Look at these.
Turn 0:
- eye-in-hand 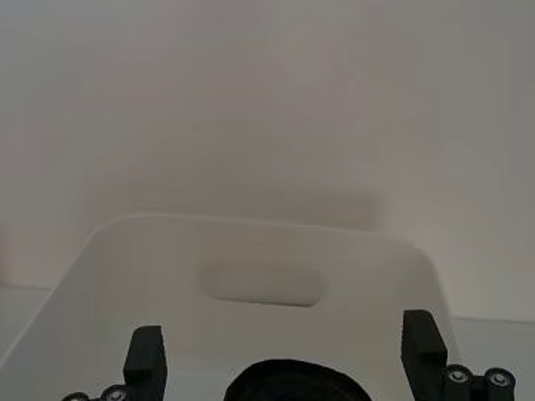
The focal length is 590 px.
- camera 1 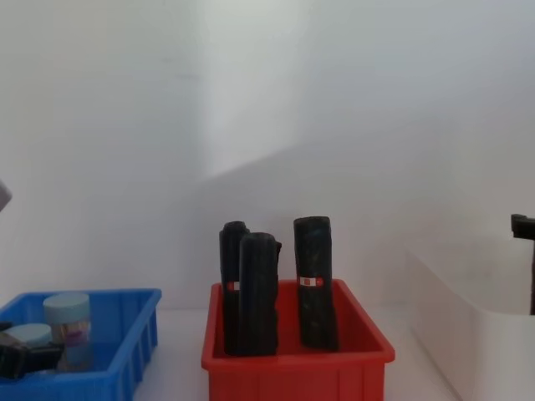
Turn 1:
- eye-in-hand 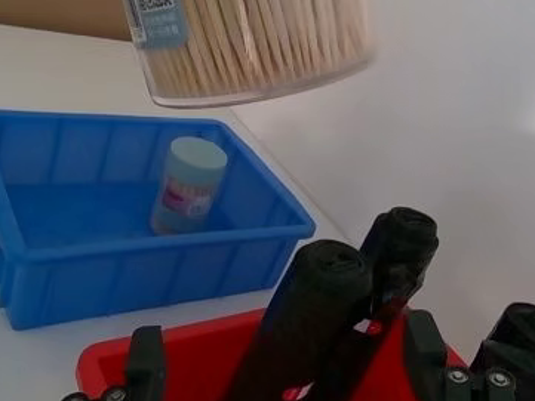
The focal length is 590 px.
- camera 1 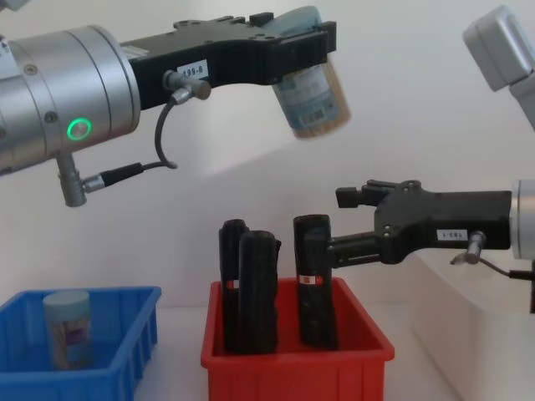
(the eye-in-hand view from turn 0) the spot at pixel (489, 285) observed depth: 45.0 centimeters
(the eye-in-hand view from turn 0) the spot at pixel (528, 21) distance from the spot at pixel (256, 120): 18.0 centimeters
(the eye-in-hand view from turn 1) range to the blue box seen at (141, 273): 41.0 centimeters
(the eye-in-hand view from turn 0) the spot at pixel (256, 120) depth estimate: 39.2 centimeters
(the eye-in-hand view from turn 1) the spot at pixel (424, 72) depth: 53.2 centimeters
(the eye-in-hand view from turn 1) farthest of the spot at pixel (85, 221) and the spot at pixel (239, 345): the spot at pixel (85, 221)
